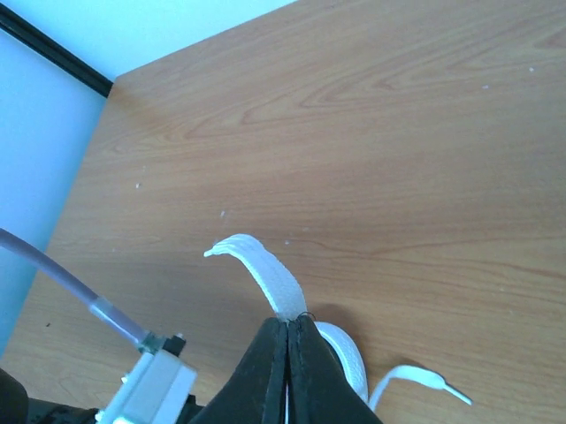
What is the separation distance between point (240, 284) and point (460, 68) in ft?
1.02

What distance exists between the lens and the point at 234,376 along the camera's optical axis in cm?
6.0

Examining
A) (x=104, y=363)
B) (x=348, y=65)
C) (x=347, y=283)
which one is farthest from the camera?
(x=104, y=363)

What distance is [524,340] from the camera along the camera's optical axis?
0.23 meters

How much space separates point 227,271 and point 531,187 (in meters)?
0.30

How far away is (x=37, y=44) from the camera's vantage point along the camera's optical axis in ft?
2.20

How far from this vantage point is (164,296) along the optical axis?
0.43m

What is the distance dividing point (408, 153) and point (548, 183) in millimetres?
113

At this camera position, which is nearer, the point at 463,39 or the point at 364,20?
the point at 463,39

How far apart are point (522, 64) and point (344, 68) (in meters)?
0.18

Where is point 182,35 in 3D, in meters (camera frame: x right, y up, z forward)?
(-0.184, 0.321, 0.627)

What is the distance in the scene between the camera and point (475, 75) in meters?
0.32

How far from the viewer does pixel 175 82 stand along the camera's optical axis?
24.21 inches

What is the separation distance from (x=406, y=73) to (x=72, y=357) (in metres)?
0.56

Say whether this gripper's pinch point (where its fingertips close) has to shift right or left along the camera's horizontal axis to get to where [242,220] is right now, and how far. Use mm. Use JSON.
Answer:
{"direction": "left", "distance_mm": 49}

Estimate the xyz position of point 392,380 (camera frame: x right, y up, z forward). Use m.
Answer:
(0.084, -0.131, 0.266)

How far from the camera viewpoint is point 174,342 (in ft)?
0.59

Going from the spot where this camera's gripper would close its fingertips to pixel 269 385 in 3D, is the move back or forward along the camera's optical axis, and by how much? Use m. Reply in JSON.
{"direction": "back", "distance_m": 0.034}

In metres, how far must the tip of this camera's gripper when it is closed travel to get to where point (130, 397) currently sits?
0.10

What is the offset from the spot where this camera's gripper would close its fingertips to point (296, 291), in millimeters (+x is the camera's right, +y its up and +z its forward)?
(3, 11, 1)

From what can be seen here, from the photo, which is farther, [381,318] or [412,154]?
[412,154]

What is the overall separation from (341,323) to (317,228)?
3.79 inches

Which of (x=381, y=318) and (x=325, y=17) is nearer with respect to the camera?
(x=381, y=318)

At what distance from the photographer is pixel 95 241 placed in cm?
55.7

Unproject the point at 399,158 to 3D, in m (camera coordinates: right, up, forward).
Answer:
(0.111, 0.051, 0.332)

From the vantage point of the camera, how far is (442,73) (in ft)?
1.12

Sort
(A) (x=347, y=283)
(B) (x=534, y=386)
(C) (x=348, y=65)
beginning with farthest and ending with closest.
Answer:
1. (C) (x=348, y=65)
2. (A) (x=347, y=283)
3. (B) (x=534, y=386)
